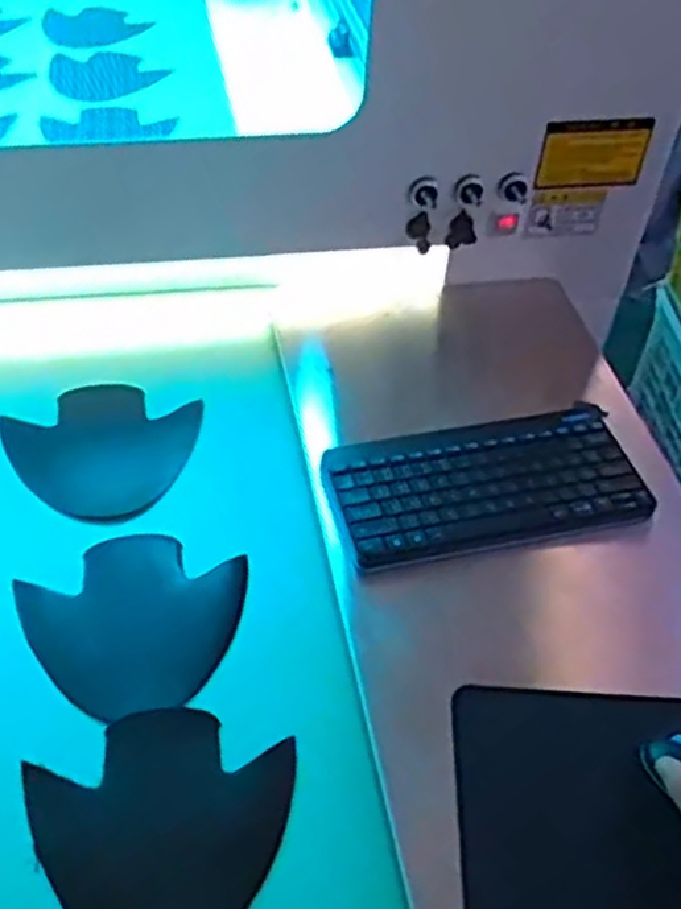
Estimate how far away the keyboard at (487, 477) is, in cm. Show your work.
Edges: (339, 514), (628, 458)
True size: about 27.2 cm
Size in the image = sqrt((628 - 339)^2 + (514 - 458)^2) = 294 px
Focal length: about 940 px
Depth = focal length * true size / size in the image = 940 * 27.2 / 294 = 87.0 cm
